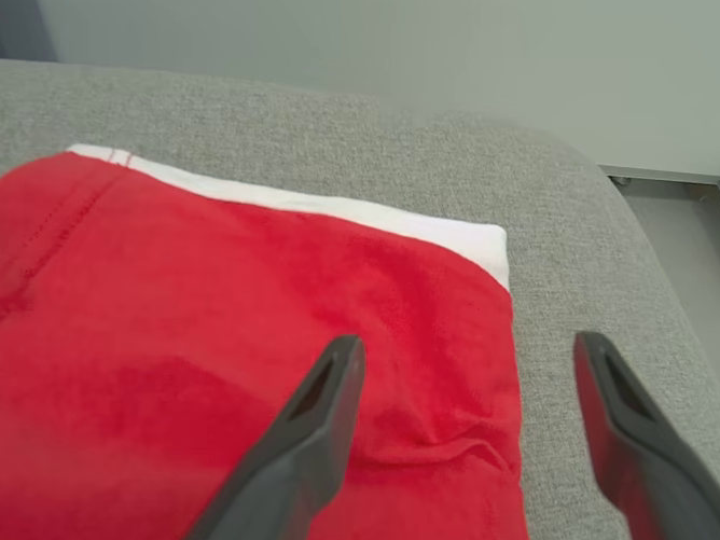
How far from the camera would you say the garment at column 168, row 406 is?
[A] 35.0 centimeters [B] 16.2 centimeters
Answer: B
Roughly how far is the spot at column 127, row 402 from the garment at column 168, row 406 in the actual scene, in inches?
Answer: 0.4 inches
